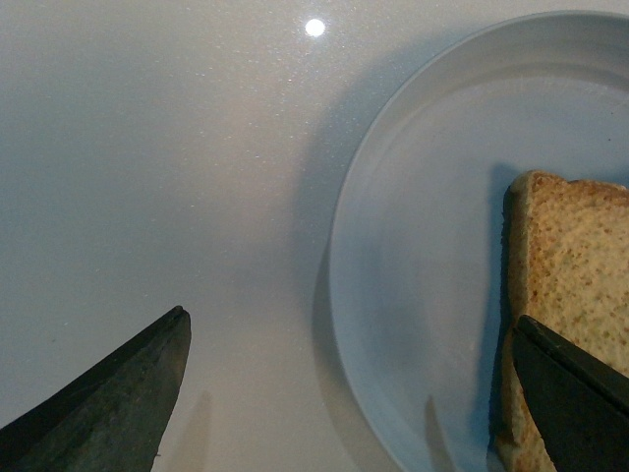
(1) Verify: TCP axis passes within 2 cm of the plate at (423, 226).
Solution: No
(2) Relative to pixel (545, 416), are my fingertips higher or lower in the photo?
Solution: Higher
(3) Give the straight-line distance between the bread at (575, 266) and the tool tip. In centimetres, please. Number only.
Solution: 9.8
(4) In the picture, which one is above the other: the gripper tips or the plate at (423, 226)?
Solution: The plate at (423, 226)
